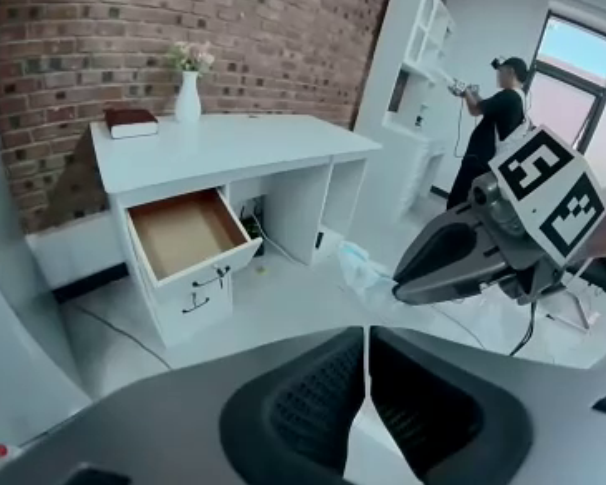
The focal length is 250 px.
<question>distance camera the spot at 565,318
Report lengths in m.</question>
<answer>1.28 m, roughly.</answer>
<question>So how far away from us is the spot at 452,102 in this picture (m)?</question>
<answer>About 2.15 m from the camera.</answer>
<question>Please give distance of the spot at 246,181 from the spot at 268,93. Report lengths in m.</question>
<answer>Estimated: 0.52 m.</answer>
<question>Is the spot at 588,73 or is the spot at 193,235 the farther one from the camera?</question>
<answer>The spot at 588,73 is more distant.</answer>
